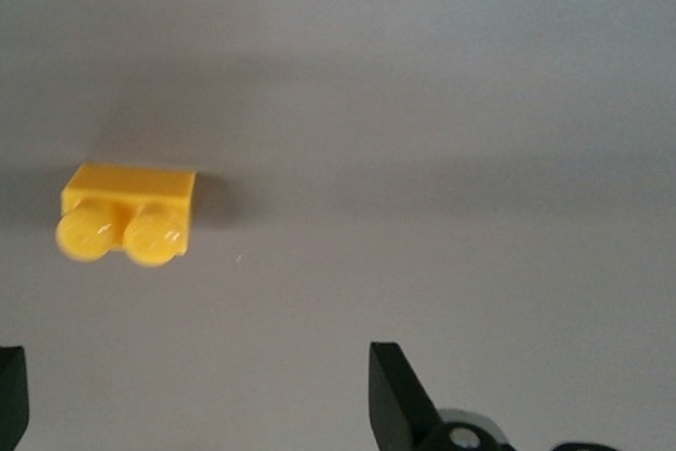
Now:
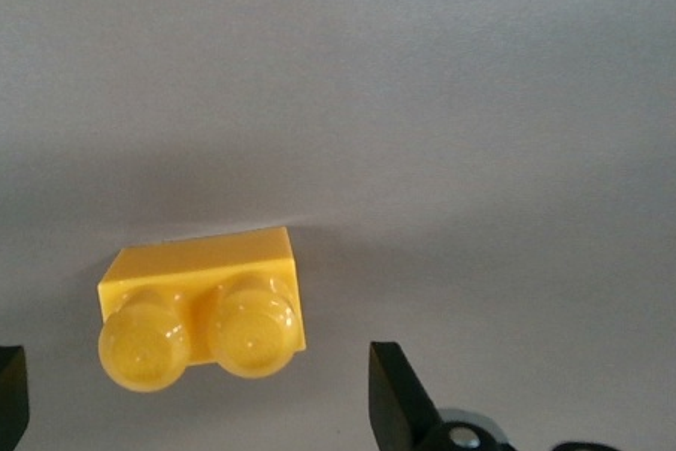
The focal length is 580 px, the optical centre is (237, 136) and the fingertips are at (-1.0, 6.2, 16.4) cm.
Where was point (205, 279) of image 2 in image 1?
[130, 200]
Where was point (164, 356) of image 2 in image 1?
[96, 243]
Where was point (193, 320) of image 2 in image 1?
[119, 222]
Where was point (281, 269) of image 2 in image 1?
[178, 204]
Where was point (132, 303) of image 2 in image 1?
[82, 206]
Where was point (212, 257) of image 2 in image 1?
[139, 185]
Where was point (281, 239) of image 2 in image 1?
[188, 181]
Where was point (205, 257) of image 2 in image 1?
[135, 184]
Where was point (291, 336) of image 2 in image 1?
[175, 245]
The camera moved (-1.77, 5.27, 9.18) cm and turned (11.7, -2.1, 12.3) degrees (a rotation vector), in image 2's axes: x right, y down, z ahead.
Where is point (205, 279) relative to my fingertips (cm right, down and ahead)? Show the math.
Match in image 1: (130, 200)
Lens distortion: small
Without the rotation = (130, 200) rotated by (-11.7, 2.1, -12.3) degrees = (177, 343)
Parallax in y = 343 - 279 = 64 px
Pixels from centre = 343 - 136 = 207 px
Depth = (focal length * move down - pixels from centre * move ahead) / parallax = (580 * 5.27 - 207 * 9.18) / 64 = (3056.6 - 1900.26) / 64 = 1156.34 / 64 = 18.1 cm
Right of the camera = (x - centre x) * depth / focal length = (205 - 237) * 18.1 / 580 = -1.0 cm
Down from the camera = (y - centre y) * depth / focal length = (279 - 136) * 18.1 / 580 = 4.5 cm
Offset = (right, down, depth) - fingertips = (-1.0, 4.5, 18.1) - (-1.0, 6.2, 16.4) = (0.0, -1.7, 1.7) cm
Between the fingers? no
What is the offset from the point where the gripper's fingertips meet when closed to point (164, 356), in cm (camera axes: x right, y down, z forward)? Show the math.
Match in image 1: (96, 243)
Lens distortion: small
Without the rotation = (96, 243) rotated by (-11.7, 2.1, -12.3) degrees = (150, 398)
Parallax in y = 398 - 356 = 42 px
Pixels from centre = 398 - 136 = 262 px
Depth = (focal length * move down - pixels from centre * move ahead) / parallax = (580 * 5.27 - 262 * 9.18) / 42 = (3056.6 - 2405.16) / 42 = 651.44 / 42 = 15.5 cm
Right of the camera = (x - centre x) * depth / focal length = (164 - 237) * 15.5 / 580 = -2.0 cm
Down from the camera = (y - centre y) * depth / focal length = (356 - 136) * 15.5 / 580 = 5.9 cm
Offset = (right, down, depth) - fingertips = (-2.0, 5.9, 15.5) - (-1.0, 6.2, 16.4) = (-1.0, -0.3, -0.9) cm
Between the fingers? yes
